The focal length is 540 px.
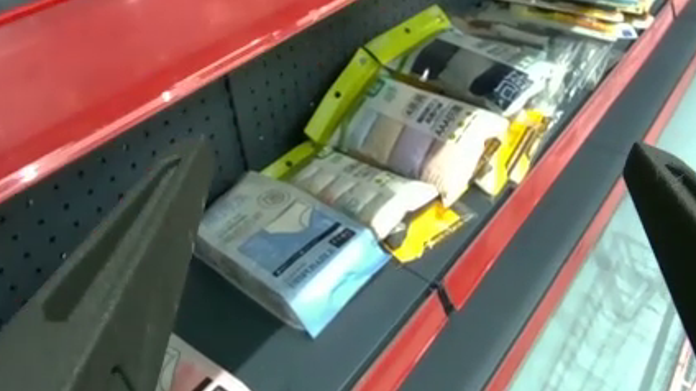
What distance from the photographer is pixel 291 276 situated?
540 mm

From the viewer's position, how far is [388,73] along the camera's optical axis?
750mm

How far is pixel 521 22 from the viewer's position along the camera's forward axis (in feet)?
3.02

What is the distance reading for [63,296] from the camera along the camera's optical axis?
0.297 ft

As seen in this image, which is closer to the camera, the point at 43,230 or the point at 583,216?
the point at 43,230

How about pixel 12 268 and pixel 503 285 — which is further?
pixel 503 285

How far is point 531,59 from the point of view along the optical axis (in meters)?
0.71

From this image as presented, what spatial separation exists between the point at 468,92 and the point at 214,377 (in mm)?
443

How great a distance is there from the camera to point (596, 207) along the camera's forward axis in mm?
1146

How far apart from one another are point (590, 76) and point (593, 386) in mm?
598

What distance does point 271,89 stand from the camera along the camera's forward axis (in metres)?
0.72

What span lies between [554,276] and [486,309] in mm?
160

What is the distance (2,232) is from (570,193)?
1.05 meters

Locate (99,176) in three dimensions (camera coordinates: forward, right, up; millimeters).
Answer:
(569, -253, 20)

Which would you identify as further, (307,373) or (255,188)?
(255,188)

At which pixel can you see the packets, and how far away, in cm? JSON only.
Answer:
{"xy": [399, 150], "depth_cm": 67.6}

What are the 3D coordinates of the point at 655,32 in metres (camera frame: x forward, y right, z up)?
(0.986, 0.587, 0.311)

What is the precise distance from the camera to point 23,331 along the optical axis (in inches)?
3.26
